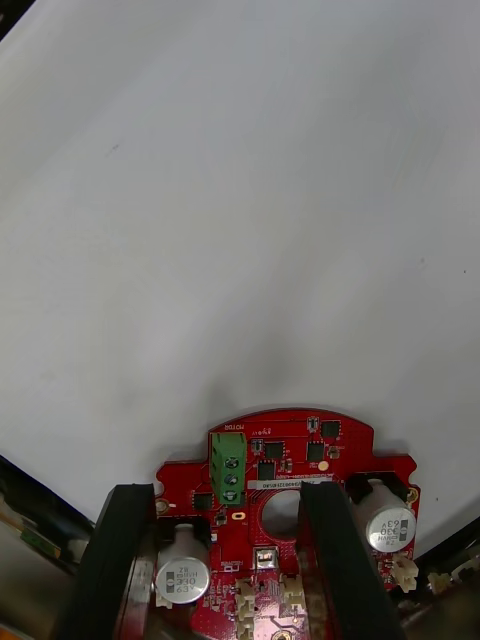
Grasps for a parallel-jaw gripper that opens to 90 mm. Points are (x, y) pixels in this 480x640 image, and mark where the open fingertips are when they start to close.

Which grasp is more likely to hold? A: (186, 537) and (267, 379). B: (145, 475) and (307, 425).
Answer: B

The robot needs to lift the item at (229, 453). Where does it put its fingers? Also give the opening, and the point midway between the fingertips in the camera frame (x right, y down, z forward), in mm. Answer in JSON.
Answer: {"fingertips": [[177, 452], [276, 466]], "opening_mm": 31, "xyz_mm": [-1, 46, 121]}

